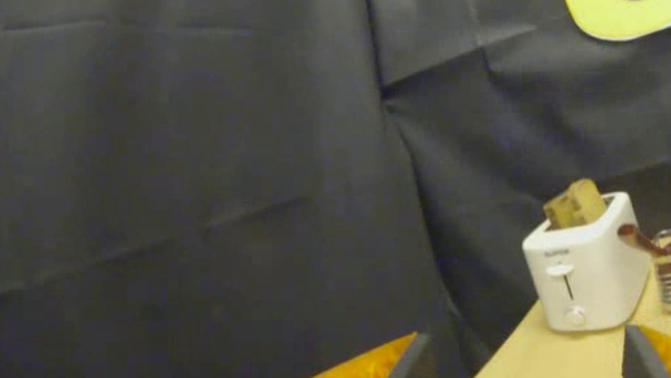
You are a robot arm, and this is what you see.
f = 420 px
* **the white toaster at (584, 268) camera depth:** 46 centimetres.
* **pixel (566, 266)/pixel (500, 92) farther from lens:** Pixel (500, 92).
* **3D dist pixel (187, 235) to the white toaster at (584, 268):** 64 centimetres.
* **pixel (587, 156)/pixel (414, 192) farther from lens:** Pixel (414, 192).
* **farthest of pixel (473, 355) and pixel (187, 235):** Pixel (473, 355).
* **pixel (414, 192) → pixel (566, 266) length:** 55 centimetres.
